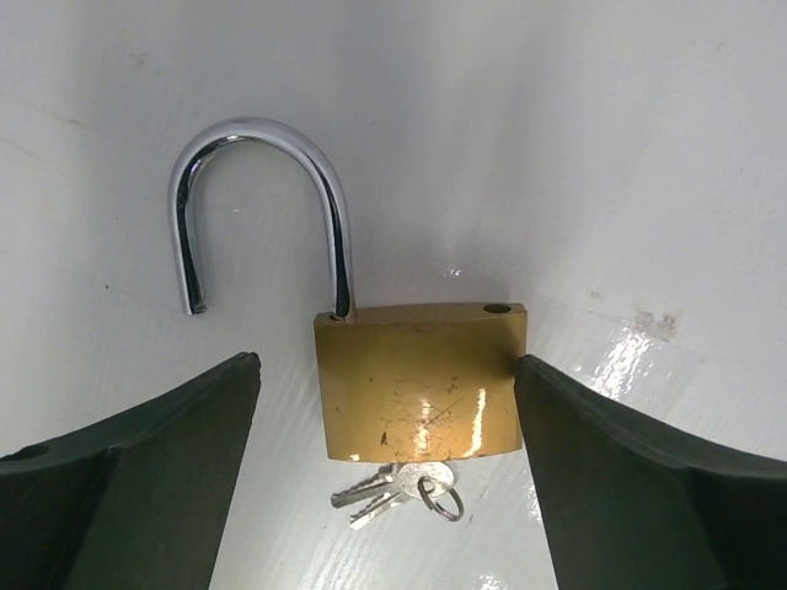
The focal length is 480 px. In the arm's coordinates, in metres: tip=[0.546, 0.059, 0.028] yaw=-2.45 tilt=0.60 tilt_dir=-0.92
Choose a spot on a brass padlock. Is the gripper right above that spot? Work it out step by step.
Brass padlock: pixel (416, 377)
Going straight down, the gripper lands at: (384, 360)
Offset right in the image ≈ 0.010 m
Offset up in the image ≈ -0.005 m
Image right, in the arm's axes = (cos(yaw), sin(yaw)) = (cos(-2.45), sin(-2.45)) = (-0.770, -0.638)
Image up, in the arm's axes = (-sin(yaw), cos(yaw)) = (0.638, -0.770)
Move = offset right × image right + offset up × image up = 0.010 × (-0.770, -0.638) + (-0.005) × (0.638, -0.770) = (-0.011, -0.003) m
Goal = tip + move = (0.546, 0.059) + (-0.011, -0.003) = (0.535, 0.056) m
Length of the move = √((-0.011)² + (-0.003)²) = 0.011 m
Lined up (within 0.02 m)? 0.011 < 0.02, so yes
